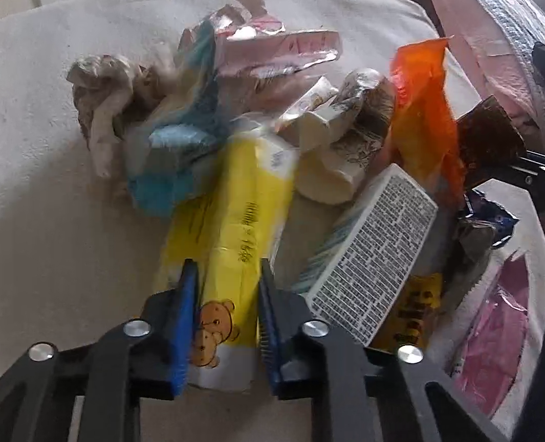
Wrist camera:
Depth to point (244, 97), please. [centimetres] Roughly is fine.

16 centimeters

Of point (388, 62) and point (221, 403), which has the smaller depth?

point (221, 403)

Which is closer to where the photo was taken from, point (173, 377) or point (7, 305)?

point (173, 377)

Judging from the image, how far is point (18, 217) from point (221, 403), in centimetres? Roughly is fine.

16 centimeters

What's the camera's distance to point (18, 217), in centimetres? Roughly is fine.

14 centimeters

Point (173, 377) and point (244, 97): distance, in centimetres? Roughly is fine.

14 centimeters

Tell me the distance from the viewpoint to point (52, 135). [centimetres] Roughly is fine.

16 centimeters

